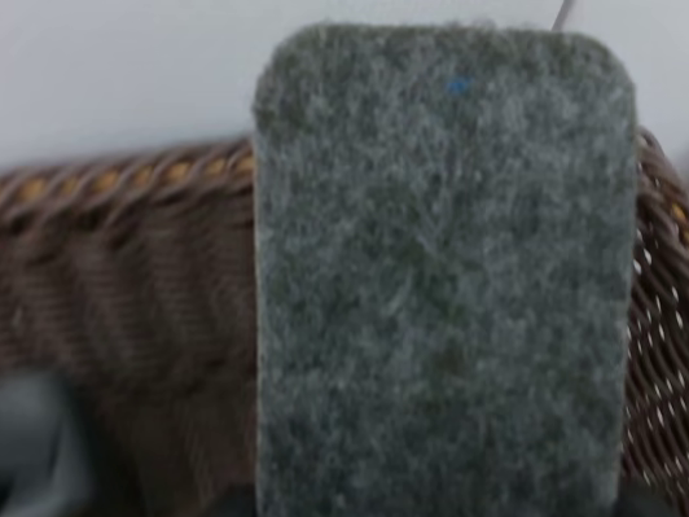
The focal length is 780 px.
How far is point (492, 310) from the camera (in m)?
0.092
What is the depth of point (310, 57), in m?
0.090
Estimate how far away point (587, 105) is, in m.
0.092
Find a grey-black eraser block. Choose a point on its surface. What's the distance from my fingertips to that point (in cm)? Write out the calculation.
Where the fingertips would meet: pixel (431, 507), depth ≈ 12.4 cm
Grey-black eraser block: pixel (447, 171), depth ≈ 9.1 cm
Ahead = object depth - fingertip depth = 9.1 - 12.4 = -3.3 cm
Right of the fingertips ≈ 0.1 cm
Down from the fingertips ≈ -4.7 cm
Total distance = √(ahead² + right² + down²) = √((-3.3)² + 0.1² + (-4.7)²) = 5.7 cm
